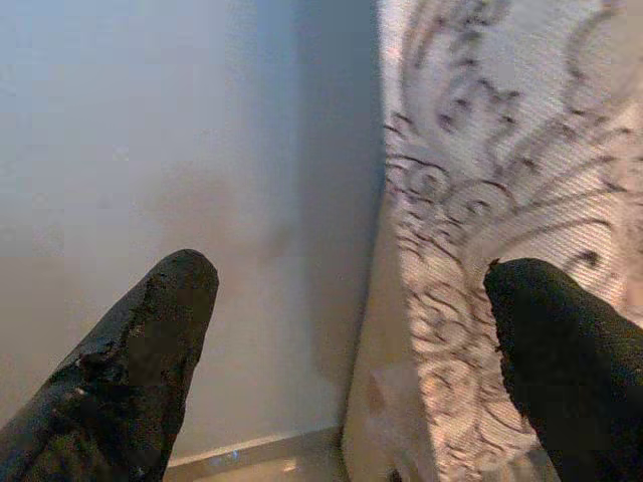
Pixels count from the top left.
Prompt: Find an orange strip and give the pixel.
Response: not visible

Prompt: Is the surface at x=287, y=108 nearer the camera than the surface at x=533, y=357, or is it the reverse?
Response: the surface at x=533, y=357

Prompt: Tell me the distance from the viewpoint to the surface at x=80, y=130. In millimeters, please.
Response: 278 mm

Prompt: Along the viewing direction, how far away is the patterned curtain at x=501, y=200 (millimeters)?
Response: 155 mm

